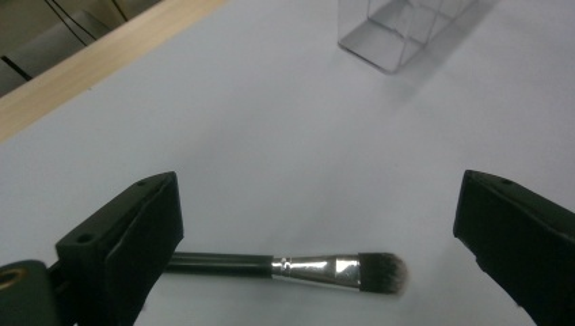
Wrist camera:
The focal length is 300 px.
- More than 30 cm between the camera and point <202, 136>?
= no
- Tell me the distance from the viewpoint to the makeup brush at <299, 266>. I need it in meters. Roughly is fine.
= 0.16
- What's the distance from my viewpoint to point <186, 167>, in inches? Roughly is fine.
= 8
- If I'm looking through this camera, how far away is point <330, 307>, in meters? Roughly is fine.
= 0.15
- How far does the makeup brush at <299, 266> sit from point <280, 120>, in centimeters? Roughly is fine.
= 10
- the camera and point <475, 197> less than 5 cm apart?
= no
